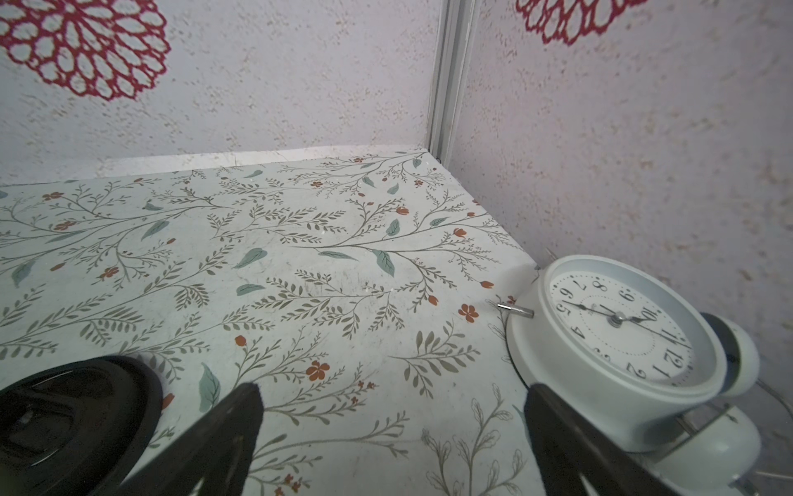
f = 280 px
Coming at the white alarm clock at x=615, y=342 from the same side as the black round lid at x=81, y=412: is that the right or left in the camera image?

left

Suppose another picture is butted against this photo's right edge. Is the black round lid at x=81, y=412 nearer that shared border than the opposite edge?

no

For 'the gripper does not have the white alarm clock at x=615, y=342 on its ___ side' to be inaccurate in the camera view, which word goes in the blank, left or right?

right

